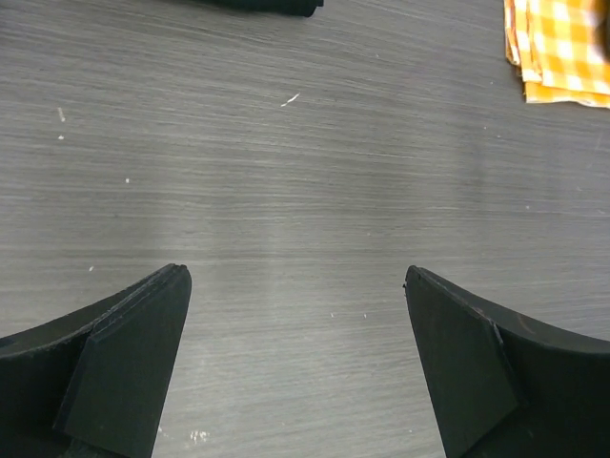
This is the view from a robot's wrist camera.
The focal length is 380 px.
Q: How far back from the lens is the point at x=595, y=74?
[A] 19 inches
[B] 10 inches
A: A
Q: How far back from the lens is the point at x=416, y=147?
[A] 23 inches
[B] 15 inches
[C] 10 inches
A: B
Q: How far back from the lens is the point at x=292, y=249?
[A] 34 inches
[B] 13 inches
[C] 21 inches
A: B
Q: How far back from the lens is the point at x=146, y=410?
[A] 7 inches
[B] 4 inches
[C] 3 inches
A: B
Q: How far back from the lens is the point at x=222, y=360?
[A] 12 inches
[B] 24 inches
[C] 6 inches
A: A
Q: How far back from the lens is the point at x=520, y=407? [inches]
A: 3 inches
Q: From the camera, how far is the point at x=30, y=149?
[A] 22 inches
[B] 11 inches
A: B
